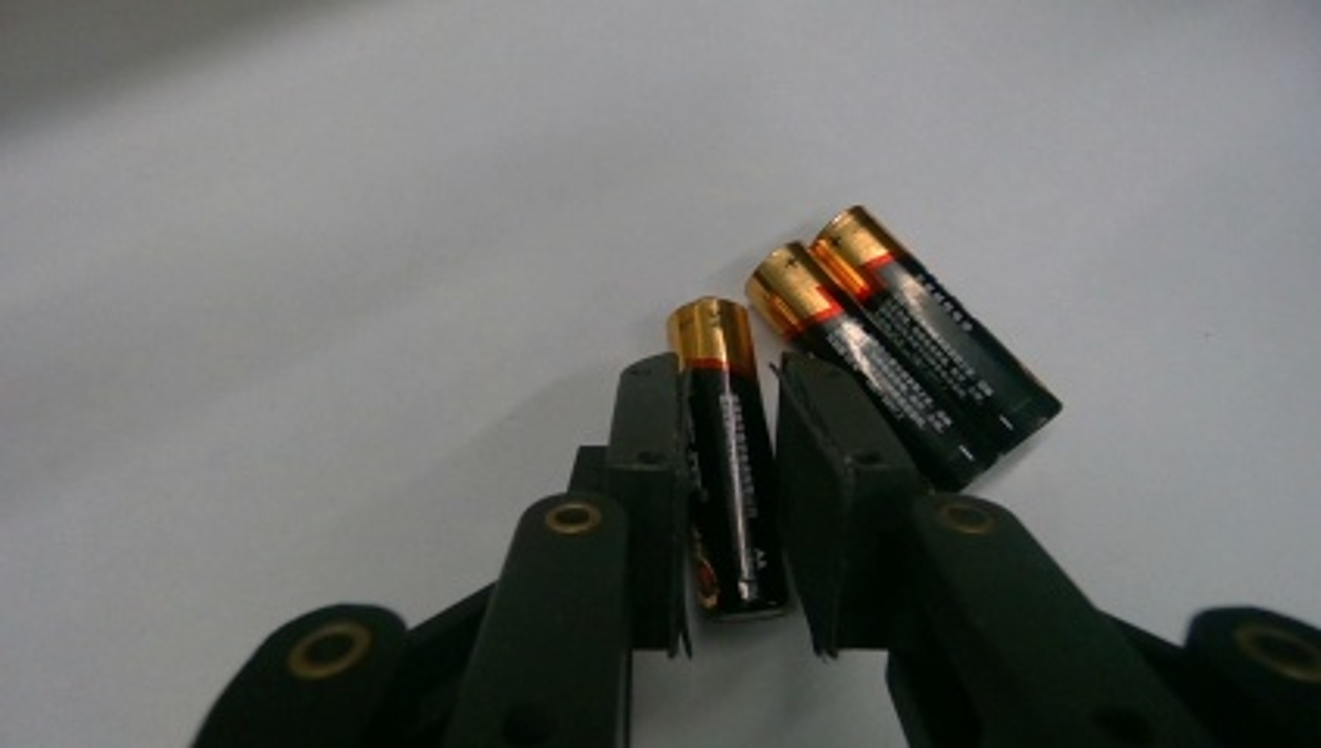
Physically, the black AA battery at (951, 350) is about 4.9 cm in length.
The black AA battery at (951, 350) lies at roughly 11.4 cm from the camera.
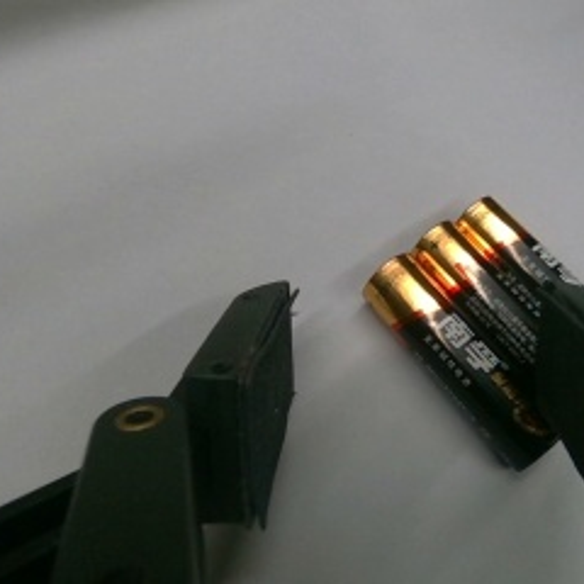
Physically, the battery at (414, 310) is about 5.0 cm in length.
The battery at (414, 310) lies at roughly 11.4 cm from the camera.
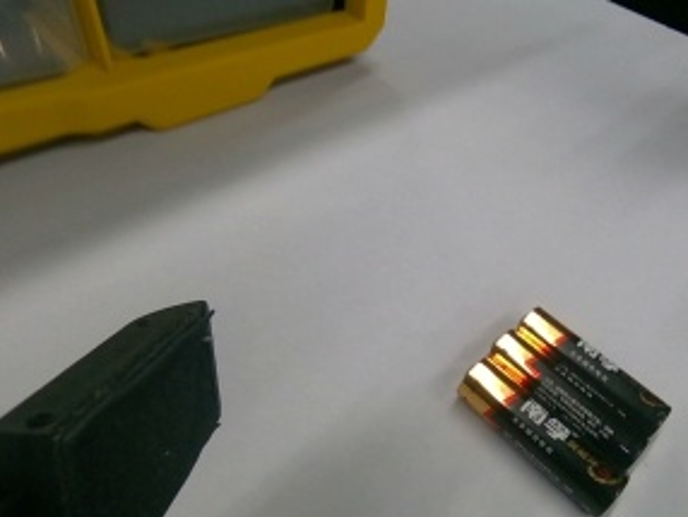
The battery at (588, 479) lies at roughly 13.5 cm from the camera.
